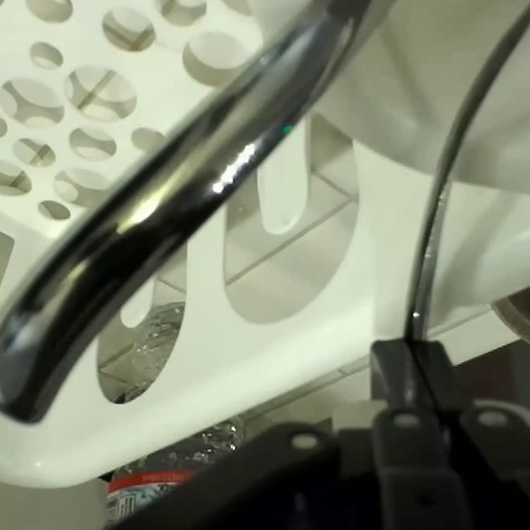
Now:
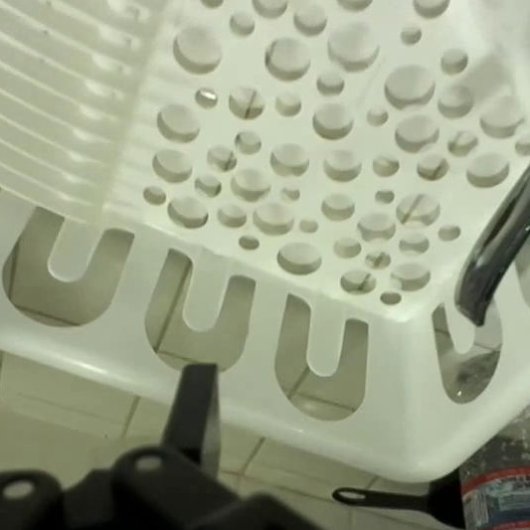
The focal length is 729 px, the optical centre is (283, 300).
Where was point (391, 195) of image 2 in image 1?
[58, 56]
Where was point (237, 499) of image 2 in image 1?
on the gripper
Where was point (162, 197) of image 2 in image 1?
out of view
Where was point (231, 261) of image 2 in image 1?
out of view
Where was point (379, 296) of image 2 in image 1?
[37, 204]
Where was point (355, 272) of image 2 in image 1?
[0, 162]
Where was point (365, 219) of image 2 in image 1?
[17, 82]
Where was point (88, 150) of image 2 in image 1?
out of view
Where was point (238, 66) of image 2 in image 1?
out of view
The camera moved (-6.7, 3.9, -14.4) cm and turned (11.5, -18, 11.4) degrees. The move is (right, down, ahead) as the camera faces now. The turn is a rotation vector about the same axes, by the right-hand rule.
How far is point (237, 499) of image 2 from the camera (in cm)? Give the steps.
Same point in image 1: it moves with the camera, so can't triangulate
Estimated depth ≈ 10.0 cm
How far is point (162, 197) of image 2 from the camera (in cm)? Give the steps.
Same point in image 1: out of view, so can't triangulate
Estimated depth ≈ 44.6 cm
